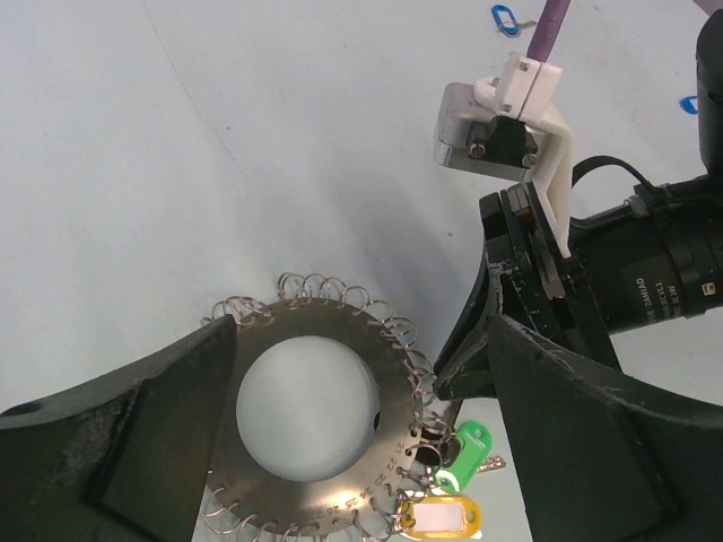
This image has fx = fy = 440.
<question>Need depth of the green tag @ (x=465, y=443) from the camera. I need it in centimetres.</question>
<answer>28.0cm</answer>
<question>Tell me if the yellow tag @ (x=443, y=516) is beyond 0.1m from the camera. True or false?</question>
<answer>True</answer>
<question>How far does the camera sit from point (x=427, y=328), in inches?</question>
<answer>12.4in</answer>
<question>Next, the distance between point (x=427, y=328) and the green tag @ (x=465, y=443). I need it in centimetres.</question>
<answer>8.0cm</answer>
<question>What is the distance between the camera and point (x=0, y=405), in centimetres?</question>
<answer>24.1cm</answer>
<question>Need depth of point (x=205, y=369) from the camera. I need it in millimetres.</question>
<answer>119mm</answer>
